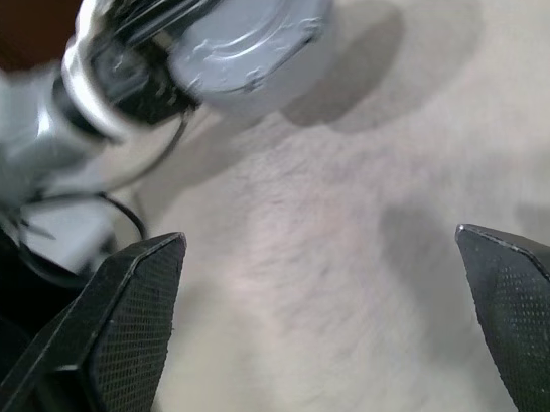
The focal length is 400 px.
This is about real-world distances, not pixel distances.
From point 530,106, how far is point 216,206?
0.194 metres

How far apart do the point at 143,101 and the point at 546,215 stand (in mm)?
196

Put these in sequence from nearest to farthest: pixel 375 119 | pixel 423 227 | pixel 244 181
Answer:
1. pixel 423 227
2. pixel 375 119
3. pixel 244 181

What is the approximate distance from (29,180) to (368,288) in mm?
227

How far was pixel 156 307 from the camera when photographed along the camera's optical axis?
82 mm

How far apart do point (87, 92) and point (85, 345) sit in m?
0.183

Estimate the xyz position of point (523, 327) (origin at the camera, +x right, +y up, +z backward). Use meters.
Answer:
(0.047, -0.023, -0.073)

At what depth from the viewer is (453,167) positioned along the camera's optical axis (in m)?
0.177

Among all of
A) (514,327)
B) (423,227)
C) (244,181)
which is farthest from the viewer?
(244,181)

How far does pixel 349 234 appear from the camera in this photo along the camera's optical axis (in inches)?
7.77

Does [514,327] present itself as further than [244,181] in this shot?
No

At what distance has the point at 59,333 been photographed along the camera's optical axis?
6.2cm

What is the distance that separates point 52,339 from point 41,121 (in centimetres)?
21.1

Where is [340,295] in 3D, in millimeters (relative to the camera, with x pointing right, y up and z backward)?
(31, -42, -186)

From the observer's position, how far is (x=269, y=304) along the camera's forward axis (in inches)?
8.31

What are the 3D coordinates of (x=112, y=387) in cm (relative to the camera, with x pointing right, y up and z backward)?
(-2.5, -2.8, -6.3)

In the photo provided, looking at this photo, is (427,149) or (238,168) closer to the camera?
(427,149)

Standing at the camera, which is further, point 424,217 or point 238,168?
point 238,168

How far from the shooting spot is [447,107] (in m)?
0.193

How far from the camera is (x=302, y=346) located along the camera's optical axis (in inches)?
7.39

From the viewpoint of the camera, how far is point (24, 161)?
24.4 centimetres

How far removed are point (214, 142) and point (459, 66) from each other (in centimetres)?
18.6

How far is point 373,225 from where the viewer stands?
0.624 feet
